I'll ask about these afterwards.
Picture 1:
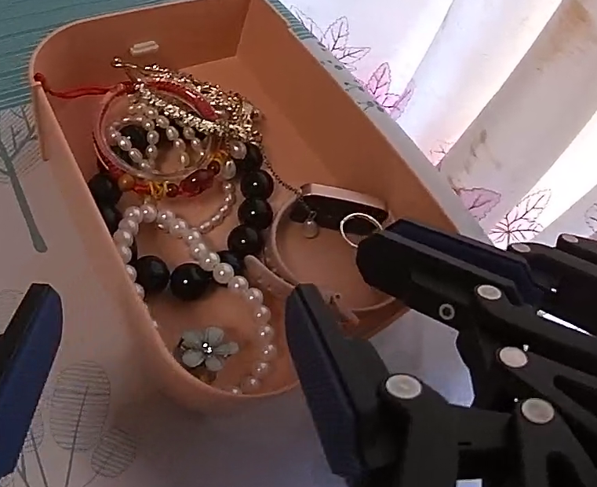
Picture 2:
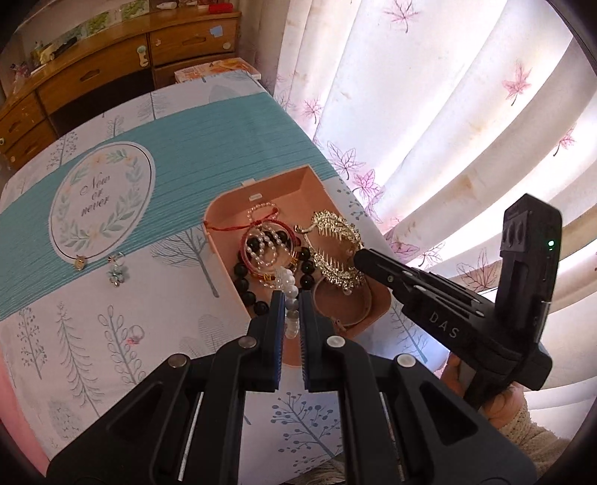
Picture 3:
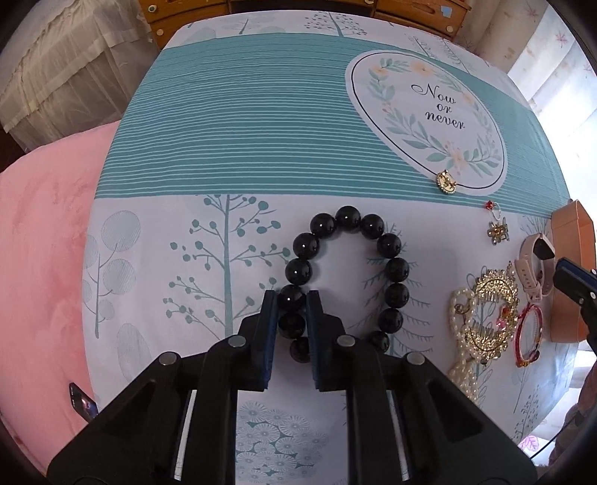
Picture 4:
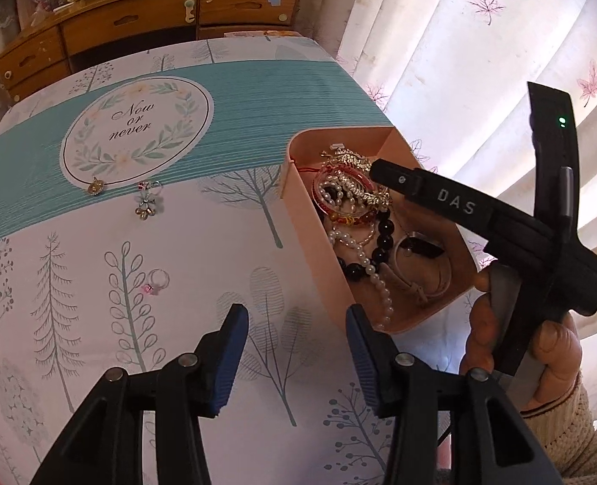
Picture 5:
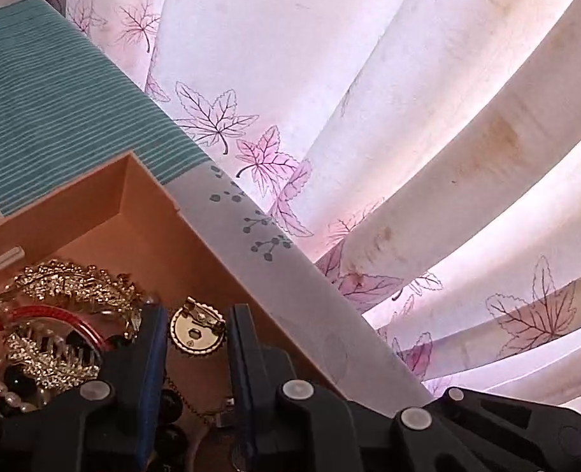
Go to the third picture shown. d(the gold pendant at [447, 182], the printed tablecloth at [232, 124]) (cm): 17
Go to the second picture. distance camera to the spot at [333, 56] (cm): 37
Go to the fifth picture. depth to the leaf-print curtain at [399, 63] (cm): 24
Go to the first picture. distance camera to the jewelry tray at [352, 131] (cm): 22
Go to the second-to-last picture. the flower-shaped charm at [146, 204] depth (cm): 20
